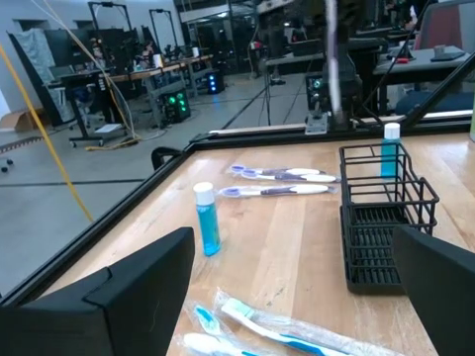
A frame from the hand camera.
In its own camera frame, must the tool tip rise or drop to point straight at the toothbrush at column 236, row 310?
down
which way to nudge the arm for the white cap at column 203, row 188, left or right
left
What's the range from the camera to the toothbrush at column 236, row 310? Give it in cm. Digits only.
31.4
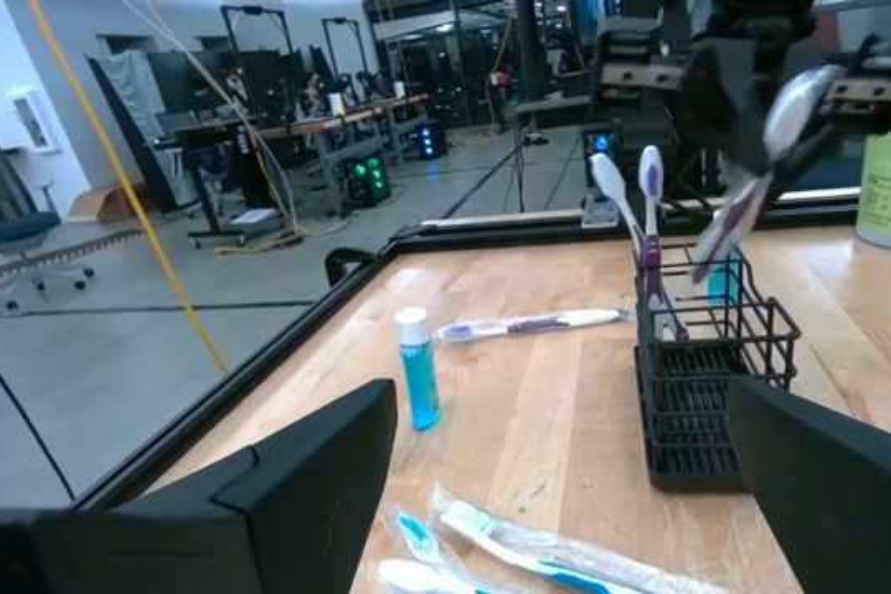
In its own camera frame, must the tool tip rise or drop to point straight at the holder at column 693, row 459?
down
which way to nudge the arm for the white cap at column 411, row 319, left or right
left
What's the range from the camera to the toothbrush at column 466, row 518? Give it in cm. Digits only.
31.4
